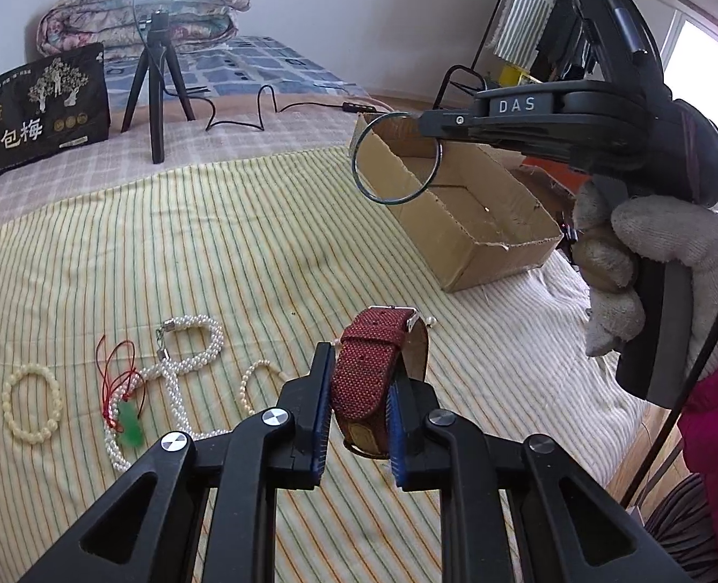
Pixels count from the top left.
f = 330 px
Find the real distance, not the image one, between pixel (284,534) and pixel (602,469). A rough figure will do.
It comes to 27 cm.
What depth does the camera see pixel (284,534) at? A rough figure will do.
I'd estimate 15 cm.
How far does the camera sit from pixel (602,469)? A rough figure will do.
Maybe 21 cm.
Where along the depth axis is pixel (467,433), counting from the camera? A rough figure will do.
7 cm.
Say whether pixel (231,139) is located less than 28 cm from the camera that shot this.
no
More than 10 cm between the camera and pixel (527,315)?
yes
